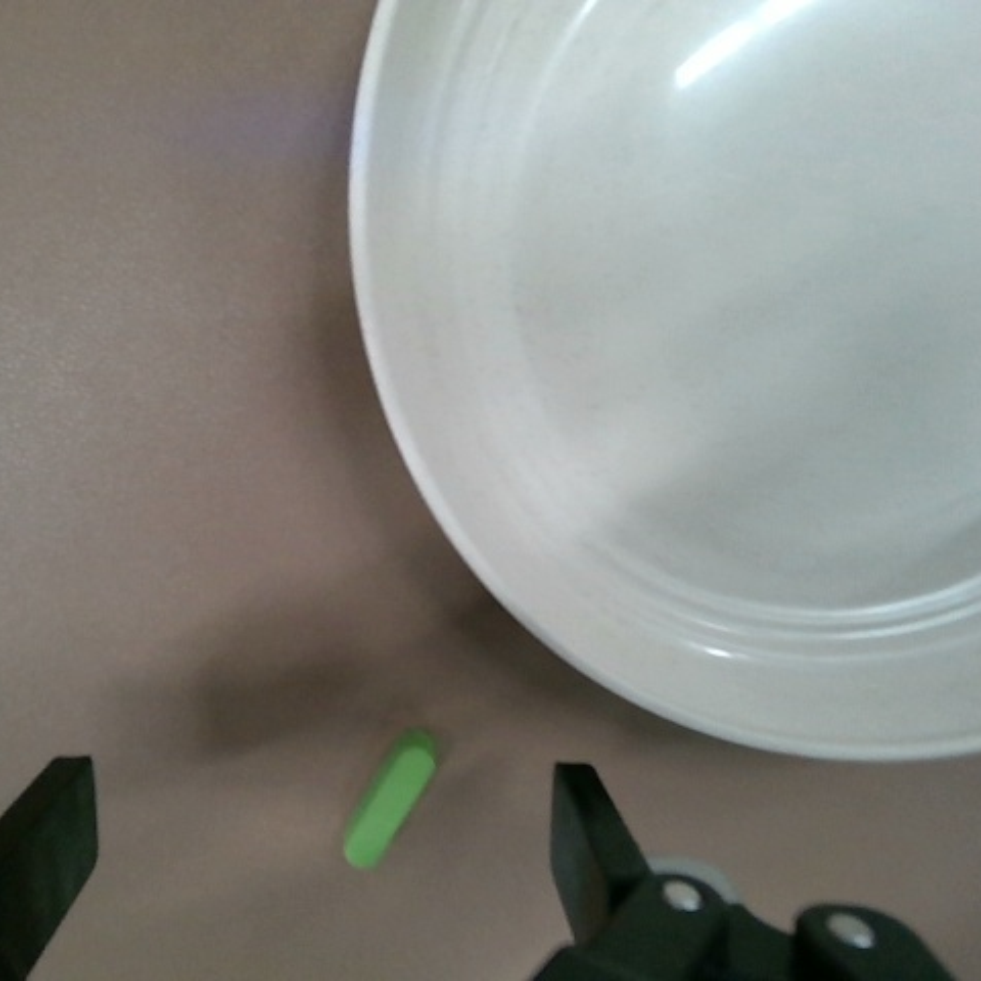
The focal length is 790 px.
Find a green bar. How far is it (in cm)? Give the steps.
Pixel: (393, 800)
Opposite edges: (352, 863), (429, 734)
Apparent span = √((429 − 352)² + (863 − 734)²) = 150 px
Actual span ≈ 3.5 cm
Distance from the camera = focal length × actual span ÷ apparent span = 790 × 3.5 ÷ 150 = 18.4 cm
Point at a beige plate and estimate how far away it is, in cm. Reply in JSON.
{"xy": [440, 491], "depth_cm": 13.9}
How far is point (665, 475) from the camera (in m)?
0.158
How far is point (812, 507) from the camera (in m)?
0.160
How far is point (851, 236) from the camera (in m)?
0.150
